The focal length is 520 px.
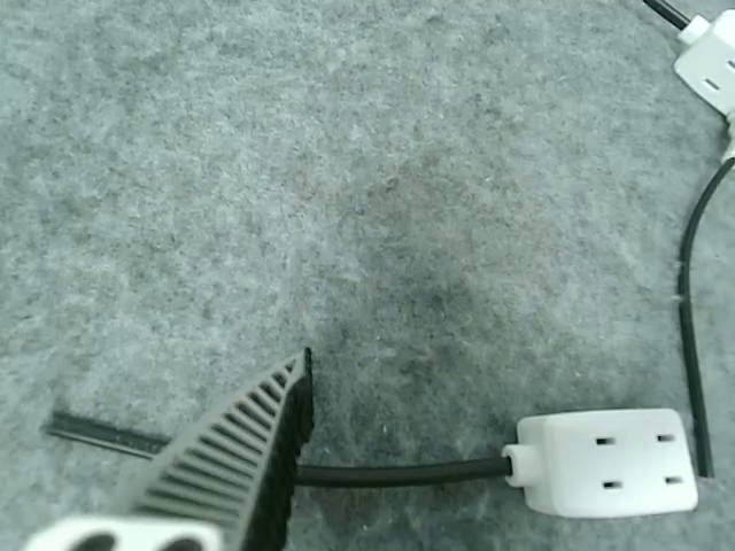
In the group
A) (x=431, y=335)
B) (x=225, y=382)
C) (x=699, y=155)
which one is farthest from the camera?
(x=699, y=155)

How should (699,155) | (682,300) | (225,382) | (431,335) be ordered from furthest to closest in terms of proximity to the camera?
1. (699,155)
2. (682,300)
3. (431,335)
4. (225,382)

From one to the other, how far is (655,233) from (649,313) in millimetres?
35

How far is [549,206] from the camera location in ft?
0.651

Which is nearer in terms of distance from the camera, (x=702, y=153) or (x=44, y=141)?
(x=44, y=141)

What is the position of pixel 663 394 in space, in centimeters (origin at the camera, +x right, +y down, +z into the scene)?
(10.6, 4.2, 18.5)

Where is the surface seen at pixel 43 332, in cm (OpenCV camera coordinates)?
(-8.8, 1.5, 14.3)

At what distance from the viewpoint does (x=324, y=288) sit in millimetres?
165

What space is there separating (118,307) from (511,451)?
0.400 feet

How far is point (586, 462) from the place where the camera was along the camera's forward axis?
14.8cm

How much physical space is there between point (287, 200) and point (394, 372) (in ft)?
0.218

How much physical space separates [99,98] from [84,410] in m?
0.098

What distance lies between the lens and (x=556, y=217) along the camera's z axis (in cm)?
19.7

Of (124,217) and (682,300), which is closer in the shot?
(124,217)

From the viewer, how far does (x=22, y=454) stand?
0.132m

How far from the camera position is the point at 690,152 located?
227mm

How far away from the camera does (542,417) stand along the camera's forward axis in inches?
6.13

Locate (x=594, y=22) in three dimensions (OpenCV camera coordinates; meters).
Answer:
(0.105, -0.117, 0.238)

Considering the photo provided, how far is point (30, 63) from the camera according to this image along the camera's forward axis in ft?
0.540

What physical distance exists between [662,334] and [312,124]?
5.87 inches

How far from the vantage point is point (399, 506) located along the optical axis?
0.492ft

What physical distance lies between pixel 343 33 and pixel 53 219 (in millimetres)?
123

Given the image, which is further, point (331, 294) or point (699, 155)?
point (699, 155)
